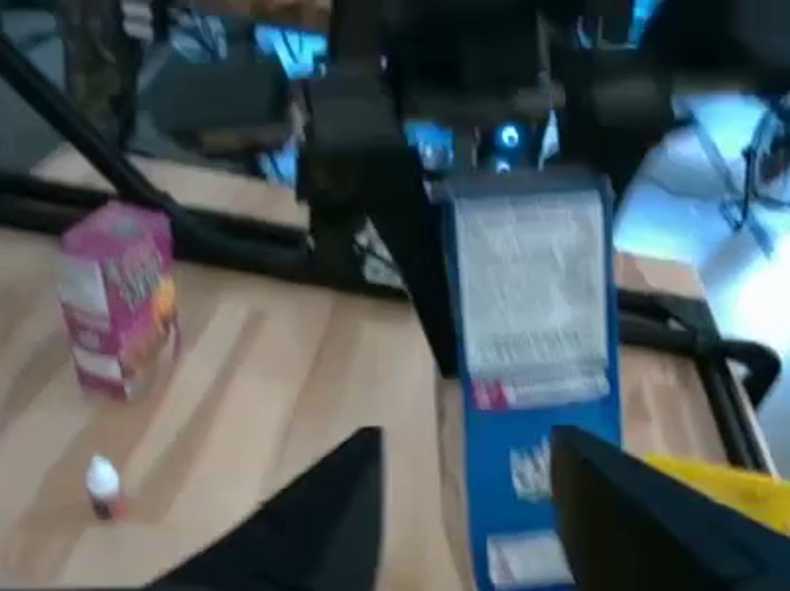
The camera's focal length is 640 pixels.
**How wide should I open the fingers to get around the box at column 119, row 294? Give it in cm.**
approx. 8.3 cm

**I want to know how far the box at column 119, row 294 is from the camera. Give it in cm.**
approx. 42.7 cm

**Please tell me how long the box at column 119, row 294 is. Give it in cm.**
approx. 13.8 cm

